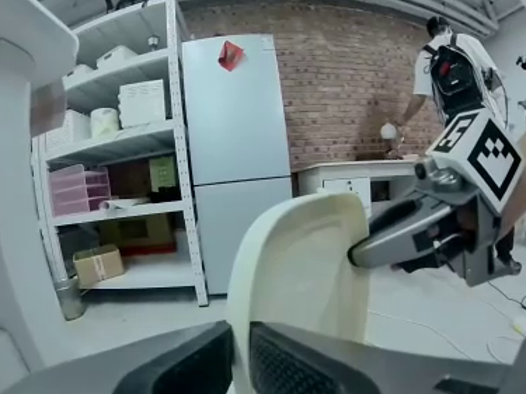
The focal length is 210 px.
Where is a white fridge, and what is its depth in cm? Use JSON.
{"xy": [233, 110], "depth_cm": 105.7}
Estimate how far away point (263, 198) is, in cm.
112.8
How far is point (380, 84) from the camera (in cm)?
158.8
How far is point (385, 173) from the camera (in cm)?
116.0
